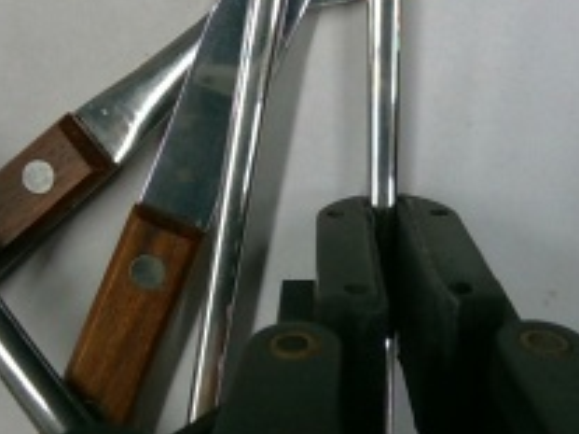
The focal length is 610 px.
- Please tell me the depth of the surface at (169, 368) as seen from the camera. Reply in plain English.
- Maybe 4.5 inches.
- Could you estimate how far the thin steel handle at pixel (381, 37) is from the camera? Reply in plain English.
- 4.1 inches, roughly.
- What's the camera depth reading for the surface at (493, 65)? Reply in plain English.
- Roughly 4.1 inches.
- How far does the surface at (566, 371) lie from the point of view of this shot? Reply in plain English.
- 2.3 inches from the camera.
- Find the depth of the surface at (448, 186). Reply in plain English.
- Estimated at 4.2 inches.
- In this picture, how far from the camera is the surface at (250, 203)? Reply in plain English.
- Roughly 4.4 inches from the viewpoint.
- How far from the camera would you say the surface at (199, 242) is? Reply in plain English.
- I'd say 4.2 inches.
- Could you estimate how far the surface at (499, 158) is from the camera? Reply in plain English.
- It's about 4.2 inches away.
